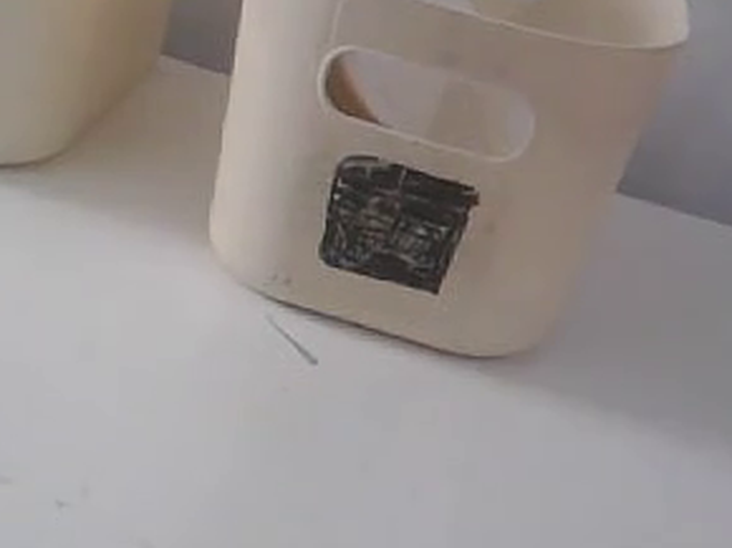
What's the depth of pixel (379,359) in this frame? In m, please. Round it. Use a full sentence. Pixel (379,359) lies at roughly 0.51 m from the camera.
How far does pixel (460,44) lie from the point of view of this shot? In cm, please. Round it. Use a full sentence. Relative to the camera, pixel (460,44) sits at a depth of 44 cm.
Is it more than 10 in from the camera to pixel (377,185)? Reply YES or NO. YES
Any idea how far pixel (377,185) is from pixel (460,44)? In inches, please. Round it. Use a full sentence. The distance from pixel (377,185) to pixel (460,44) is 3 in.
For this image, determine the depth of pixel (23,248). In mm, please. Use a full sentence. Measured from the camera, pixel (23,248) is 524 mm away.
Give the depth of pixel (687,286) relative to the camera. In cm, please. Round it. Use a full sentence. From the lens, pixel (687,286) is about 65 cm away.
